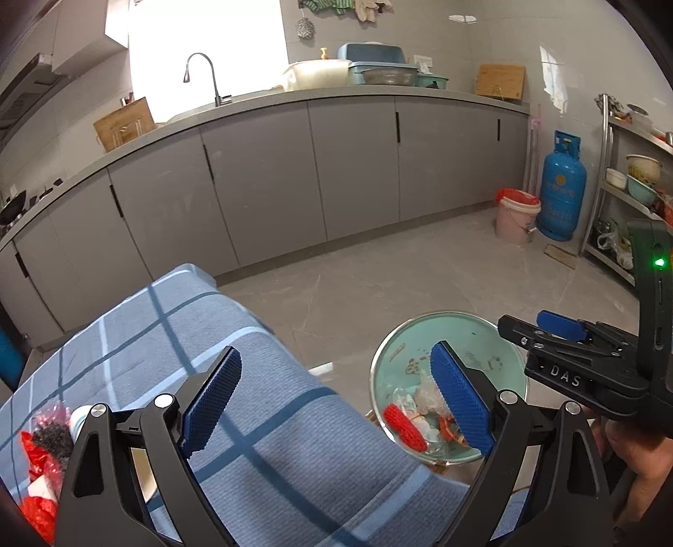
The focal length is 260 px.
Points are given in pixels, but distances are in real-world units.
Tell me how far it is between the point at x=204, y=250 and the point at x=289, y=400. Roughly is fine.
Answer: 100 centimeters
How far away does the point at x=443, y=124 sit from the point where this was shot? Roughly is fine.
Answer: 108 centimeters
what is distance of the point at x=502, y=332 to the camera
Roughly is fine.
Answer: 17 centimeters
